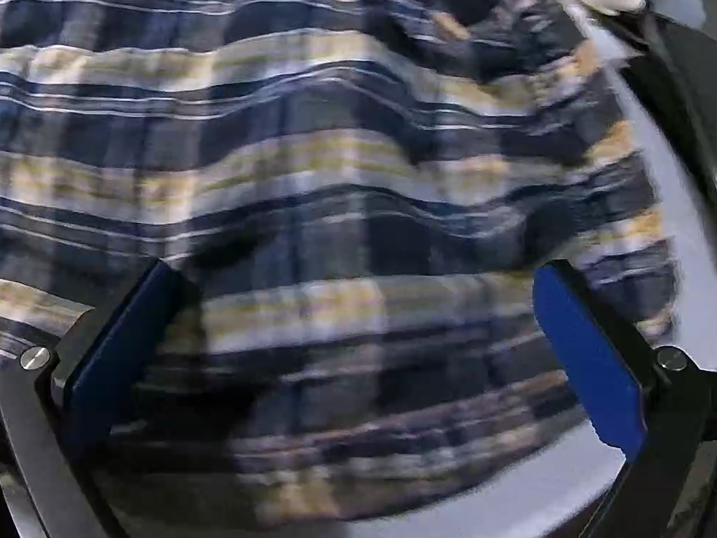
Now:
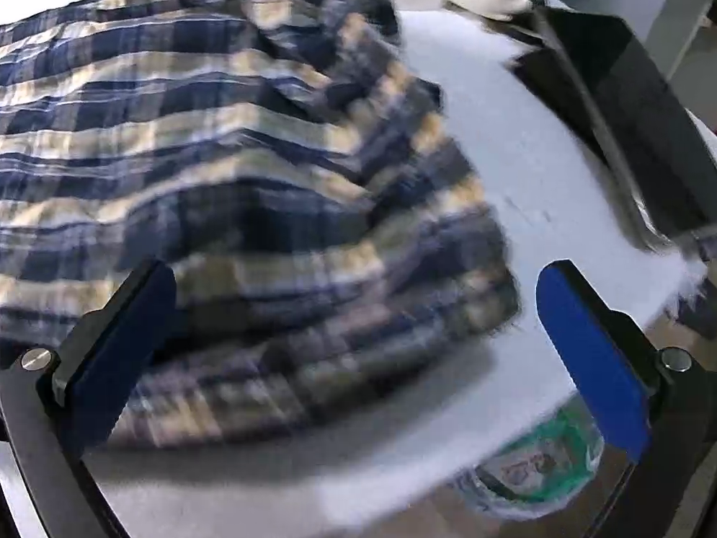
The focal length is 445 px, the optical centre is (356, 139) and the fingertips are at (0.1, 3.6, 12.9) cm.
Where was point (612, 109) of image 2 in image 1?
out of view
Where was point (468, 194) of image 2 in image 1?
[649, 225]
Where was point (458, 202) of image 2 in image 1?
[638, 233]
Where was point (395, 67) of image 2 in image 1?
[585, 46]
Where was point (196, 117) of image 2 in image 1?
[274, 49]
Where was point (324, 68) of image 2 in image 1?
[470, 24]
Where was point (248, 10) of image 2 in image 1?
out of view
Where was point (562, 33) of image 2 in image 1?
[668, 43]
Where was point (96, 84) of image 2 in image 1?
out of view
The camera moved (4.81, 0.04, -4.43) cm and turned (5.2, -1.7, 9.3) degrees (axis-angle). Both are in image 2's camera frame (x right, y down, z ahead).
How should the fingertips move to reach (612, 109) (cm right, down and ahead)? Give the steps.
In image 1: out of view, so can't triangulate
Estimated depth ≈ 20.8 cm
Right of the camera ≈ 13.7 cm
Down from the camera ≈ -1.6 cm
From the fingertips = (right, down, depth) - fingertips = (13.7, -1.6, 20.8) - (0.1, 3.6, 12.9) = (13.6, -5.2, 7.9) cm
Between the fingers? no
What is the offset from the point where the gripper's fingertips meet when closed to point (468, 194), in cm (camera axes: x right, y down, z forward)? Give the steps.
In image 1: (649, 225)
Lens distortion: too large to triangulate
Estimated depth ≈ 13.8 cm
Right of the camera = (x - centre x) * depth / focal length = (468 - 356) * 13.8 / 445 = 3.5 cm
Down from the camera = (y - centre y) * depth / focal length = (194 - 139) * 13.8 / 445 = 1.7 cm
From the fingertips = (right, down, depth) - fingertips = (3.5, 1.7, 13.8) - (0.1, 3.6, 12.9) = (3.4, -1.9, 0.9) cm
Between the fingers? maybe
